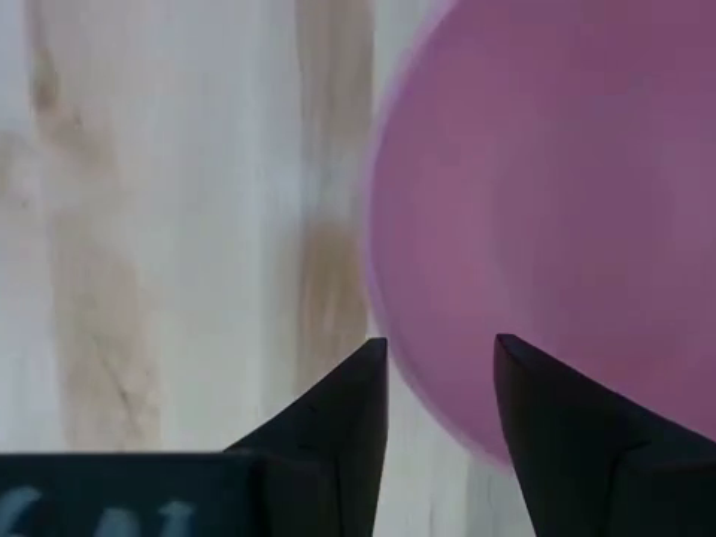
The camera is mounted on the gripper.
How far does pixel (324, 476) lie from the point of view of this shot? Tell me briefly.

5.1 centimeters or so.

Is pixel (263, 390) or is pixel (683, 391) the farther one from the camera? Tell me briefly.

Pixel (263, 390) is more distant.

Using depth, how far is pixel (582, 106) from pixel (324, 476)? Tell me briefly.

Straight line: 16.4 centimeters.

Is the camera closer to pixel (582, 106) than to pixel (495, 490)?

Yes.

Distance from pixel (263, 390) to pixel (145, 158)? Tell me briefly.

Around 10.5 centimeters.

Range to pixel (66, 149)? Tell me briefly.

I'd estimate 20.0 centimeters.

